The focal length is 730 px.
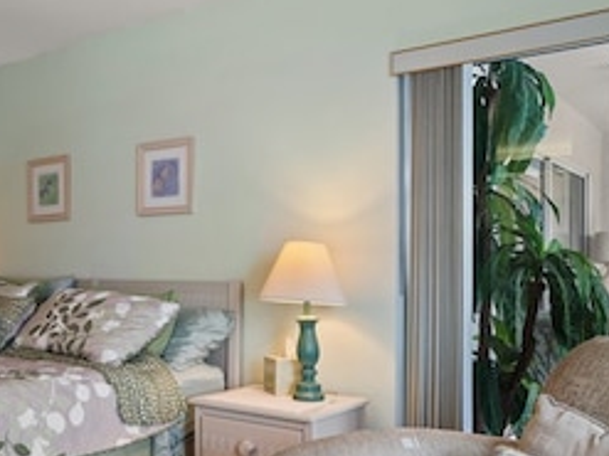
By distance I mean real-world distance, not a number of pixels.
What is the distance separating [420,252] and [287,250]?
0.49 meters

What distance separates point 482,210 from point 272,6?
4.09 feet

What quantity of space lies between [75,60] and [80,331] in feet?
5.49

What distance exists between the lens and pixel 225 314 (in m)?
3.17

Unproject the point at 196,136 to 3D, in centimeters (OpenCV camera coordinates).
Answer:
(-53, -42, 341)

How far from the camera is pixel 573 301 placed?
2.62 metres

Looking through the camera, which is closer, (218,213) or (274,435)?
(274,435)

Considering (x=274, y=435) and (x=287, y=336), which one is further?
(x=287, y=336)

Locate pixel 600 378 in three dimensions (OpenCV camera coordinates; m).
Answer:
(0.64, 0.34, 1.72)

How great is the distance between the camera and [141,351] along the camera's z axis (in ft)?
9.66

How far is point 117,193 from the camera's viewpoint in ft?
12.1

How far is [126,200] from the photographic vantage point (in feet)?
12.0

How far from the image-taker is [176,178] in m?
3.46

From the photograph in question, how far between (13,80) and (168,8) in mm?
1314

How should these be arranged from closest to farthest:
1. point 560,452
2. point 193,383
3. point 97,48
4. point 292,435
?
point 560,452 → point 292,435 → point 193,383 → point 97,48

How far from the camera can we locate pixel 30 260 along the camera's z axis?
13.3 feet

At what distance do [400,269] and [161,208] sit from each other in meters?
1.26

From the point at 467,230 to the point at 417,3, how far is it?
34.0 inches

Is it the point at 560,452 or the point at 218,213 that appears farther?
the point at 218,213

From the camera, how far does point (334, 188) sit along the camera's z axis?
301 cm

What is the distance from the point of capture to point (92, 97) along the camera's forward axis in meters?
3.82

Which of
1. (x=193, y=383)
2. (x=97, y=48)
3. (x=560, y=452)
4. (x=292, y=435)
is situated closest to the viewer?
(x=560, y=452)

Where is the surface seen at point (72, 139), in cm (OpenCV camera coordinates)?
(-128, -49, 389)
